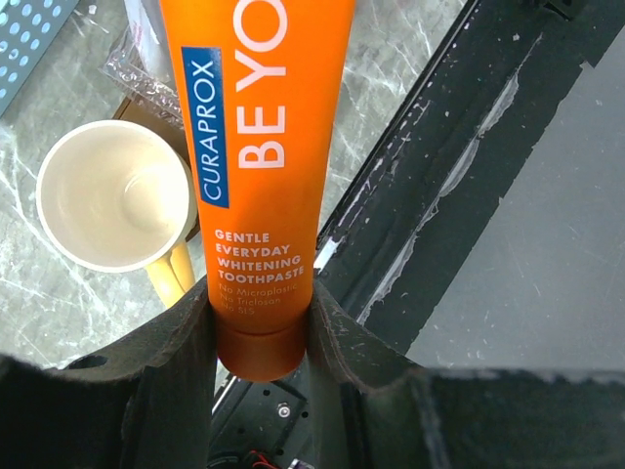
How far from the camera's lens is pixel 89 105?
1.082ft

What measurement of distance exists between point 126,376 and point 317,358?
5.6 cm

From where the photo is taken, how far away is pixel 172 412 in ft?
0.26

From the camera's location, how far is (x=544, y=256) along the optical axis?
406 millimetres

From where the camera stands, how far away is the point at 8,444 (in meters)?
0.04

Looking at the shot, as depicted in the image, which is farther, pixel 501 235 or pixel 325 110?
pixel 501 235

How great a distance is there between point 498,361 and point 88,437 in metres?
0.42

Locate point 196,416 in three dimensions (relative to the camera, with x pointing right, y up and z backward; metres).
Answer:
(-0.029, -0.045, -0.102)

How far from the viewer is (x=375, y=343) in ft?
0.29

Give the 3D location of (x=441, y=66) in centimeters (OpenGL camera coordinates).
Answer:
(11.3, 14.8, -37.9)

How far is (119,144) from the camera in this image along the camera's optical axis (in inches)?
9.62

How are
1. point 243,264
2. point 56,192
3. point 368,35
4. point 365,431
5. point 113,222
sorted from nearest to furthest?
1. point 365,431
2. point 243,264
3. point 56,192
4. point 113,222
5. point 368,35

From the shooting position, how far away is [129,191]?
12.02 inches

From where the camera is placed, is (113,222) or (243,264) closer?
(243,264)

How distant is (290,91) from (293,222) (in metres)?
0.03

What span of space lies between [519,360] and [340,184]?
239 mm

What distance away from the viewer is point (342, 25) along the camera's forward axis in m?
0.08

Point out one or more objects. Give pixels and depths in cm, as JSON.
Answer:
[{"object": "toothpaste", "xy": [261, 147], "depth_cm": 8.3}]
